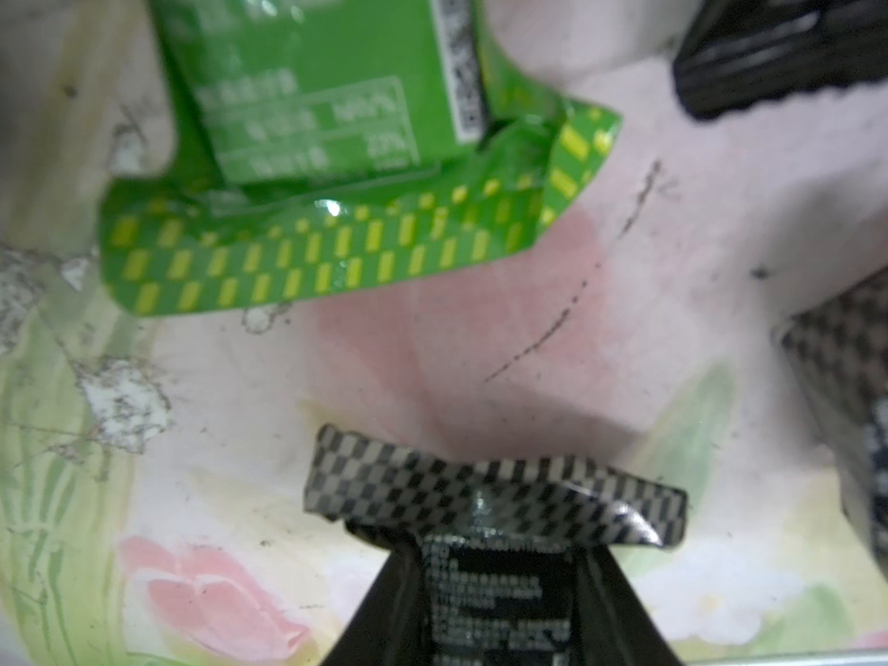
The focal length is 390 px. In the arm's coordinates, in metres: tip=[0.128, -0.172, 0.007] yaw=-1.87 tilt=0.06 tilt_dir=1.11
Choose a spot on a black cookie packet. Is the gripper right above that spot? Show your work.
Black cookie packet: at (500, 588)
Spot straight below the gripper: (499, 538)
Gap right in the picture ~ 0.002 m
Gap up in the picture ~ 0.012 m (measured parallel to the ground, though from here the point appears below the landing spot)
Picture right, in the arm's axes = (cos(yaw), sin(yaw)) = (cos(-1.87), sin(-1.87)) = (-0.295, -0.956)
Picture up, in the arm's axes = (-sin(yaw), cos(yaw)) = (0.956, -0.295)
Move = gap right * picture right + gap up * picture up = 0.002 * (-0.295, -0.956) + 0.012 * (0.956, -0.295) = (0.011, -0.005) m
Goal = tip + move = (0.128, -0.172) + (0.011, -0.005) = (0.139, -0.177) m
Length of the move = sqrt(0.011**2 + (-0.005)**2) = 0.012 m
Lined up (within 0.02 m)? 0.012 < 0.02, so yes
